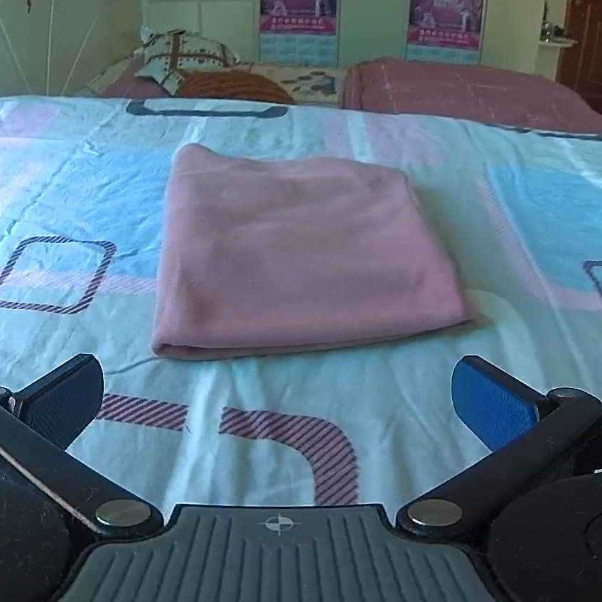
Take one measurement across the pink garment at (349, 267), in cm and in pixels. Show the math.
True size ≈ 24.1 cm
Opposite edges: (162, 249), (457, 278)
Apparent size = √((457 - 162)² + (278 - 249)²) = 296 px
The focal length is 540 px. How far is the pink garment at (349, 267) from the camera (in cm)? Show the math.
Depth = focal length · true size / apparent size = 540 · 24.1 / 296 = 44.0 cm
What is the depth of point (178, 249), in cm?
43.4
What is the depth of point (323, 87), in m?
1.947
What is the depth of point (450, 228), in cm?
53.7
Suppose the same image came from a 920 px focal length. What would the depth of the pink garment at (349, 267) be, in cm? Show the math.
Depth = focal length · true size / apparent size = 920 · 24.1 / 296 = 74.9 cm
